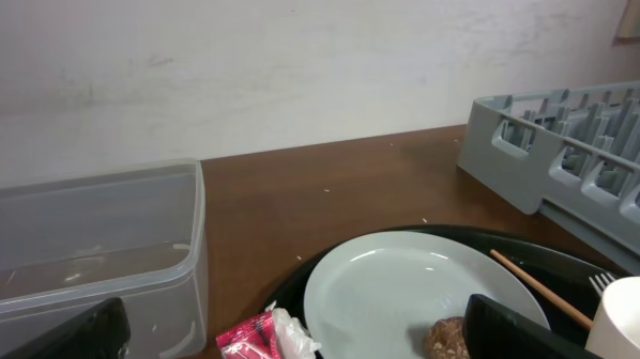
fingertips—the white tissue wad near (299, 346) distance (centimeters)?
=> Roughly 15.7 centimeters
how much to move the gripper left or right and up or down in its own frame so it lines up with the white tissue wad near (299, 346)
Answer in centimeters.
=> 0.1 centimeters to the right, then 12.6 centimeters down
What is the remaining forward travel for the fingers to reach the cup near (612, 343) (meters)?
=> Roughly 0.060 meters
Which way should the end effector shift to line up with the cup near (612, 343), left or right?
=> Right
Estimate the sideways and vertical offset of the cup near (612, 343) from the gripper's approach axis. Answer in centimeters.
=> 17.0 centimeters to the right, then 8.3 centimeters down
